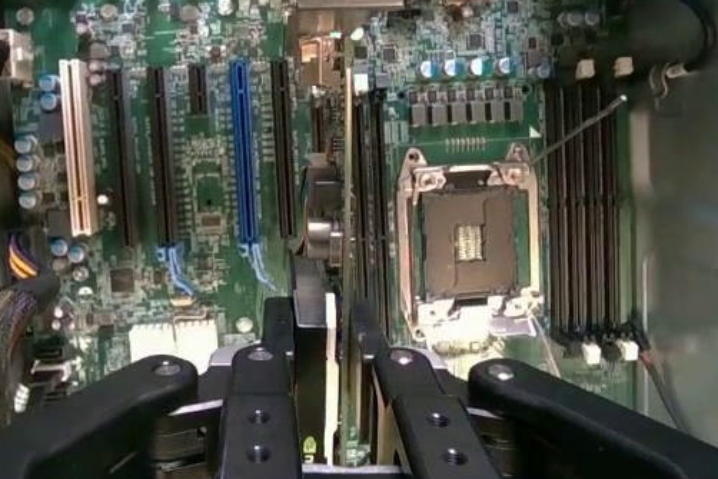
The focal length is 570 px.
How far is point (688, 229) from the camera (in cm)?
26.5
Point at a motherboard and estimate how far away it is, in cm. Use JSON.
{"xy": [198, 139], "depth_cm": 28.8}
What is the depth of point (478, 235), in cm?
29.7
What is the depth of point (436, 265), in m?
0.294
